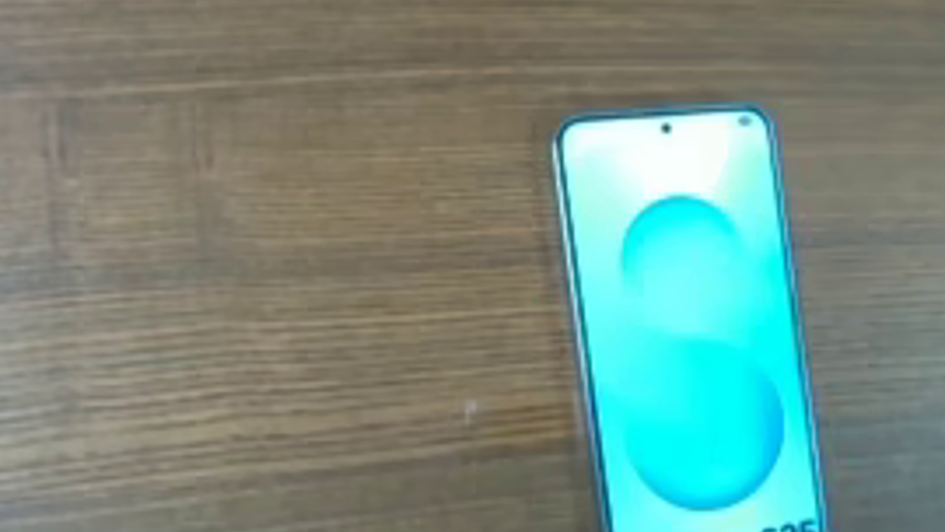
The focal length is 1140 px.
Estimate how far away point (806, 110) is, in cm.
36.8
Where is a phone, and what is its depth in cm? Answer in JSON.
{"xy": [670, 187], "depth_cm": 34.2}
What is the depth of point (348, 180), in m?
0.320
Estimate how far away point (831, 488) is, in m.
0.365
